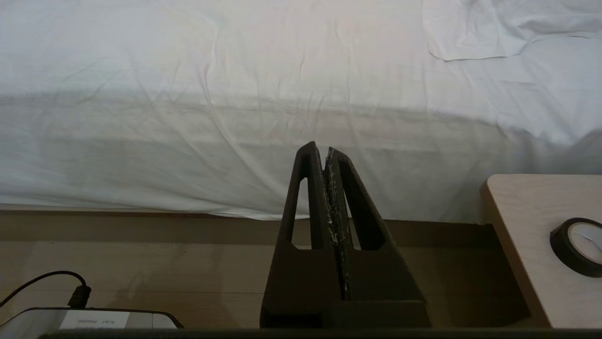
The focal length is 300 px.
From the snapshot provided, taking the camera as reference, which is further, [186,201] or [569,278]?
[186,201]

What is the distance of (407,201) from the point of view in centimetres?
45.6

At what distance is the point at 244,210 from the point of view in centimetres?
49.5

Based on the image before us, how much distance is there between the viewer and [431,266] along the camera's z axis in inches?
30.54

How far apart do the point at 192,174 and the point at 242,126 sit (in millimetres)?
117

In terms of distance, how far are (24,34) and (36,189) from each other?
22.1cm

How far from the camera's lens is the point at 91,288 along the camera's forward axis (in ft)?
2.426

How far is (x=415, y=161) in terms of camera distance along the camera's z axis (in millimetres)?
395

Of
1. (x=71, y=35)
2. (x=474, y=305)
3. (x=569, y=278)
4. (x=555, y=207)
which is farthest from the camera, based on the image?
(x=474, y=305)

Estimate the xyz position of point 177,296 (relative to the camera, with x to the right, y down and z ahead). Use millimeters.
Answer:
(-302, 305, 730)

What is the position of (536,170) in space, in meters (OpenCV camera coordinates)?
(0.313, 0.001, 0.400)

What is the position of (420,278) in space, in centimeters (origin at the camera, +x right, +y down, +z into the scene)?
(29.8, 27.5, 76.2)

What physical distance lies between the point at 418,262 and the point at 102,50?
0.787 meters

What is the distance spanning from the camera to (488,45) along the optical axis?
37.9cm

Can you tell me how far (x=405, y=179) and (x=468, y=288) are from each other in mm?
502

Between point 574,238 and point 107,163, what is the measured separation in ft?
1.871

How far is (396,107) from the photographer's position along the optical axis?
1.169 feet

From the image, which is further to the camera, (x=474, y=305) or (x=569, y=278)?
(x=474, y=305)

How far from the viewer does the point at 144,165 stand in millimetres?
429

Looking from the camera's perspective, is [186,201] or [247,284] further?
[247,284]

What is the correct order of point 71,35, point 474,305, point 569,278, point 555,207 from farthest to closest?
point 474,305, point 71,35, point 555,207, point 569,278

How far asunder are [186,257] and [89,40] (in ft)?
1.846

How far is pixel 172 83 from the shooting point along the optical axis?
1.211ft
